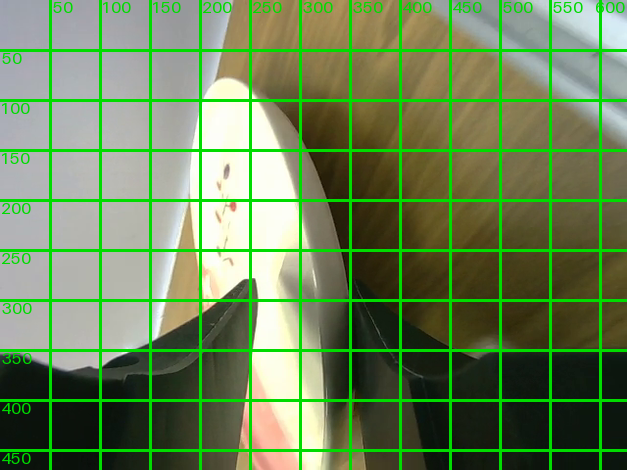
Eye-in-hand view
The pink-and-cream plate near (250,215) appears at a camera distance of 20 centimeters.
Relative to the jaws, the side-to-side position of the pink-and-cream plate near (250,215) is 3 centimeters to the left.
